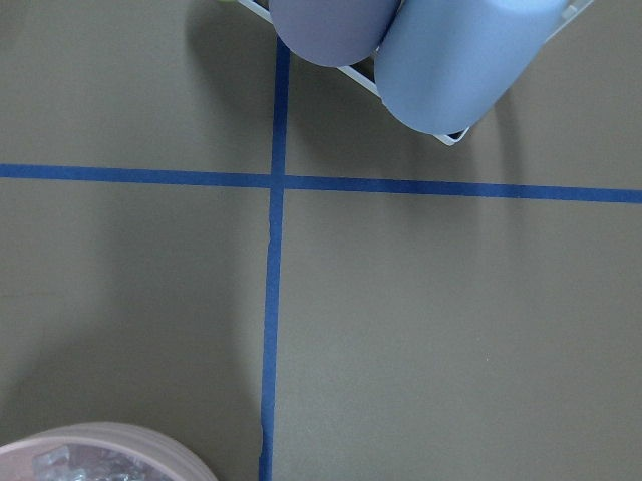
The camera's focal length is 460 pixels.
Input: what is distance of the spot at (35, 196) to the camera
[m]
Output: It's 0.342m away.
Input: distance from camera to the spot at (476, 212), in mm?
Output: It's roughly 347mm from the lens.
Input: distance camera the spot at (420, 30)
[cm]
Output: The spot at (420, 30) sits about 22.6cm away.
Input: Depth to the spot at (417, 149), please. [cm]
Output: It's roughly 34.6cm from the lens.
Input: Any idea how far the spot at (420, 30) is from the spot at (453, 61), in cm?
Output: It comes to 2.3cm.
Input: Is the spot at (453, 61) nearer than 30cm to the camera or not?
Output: yes
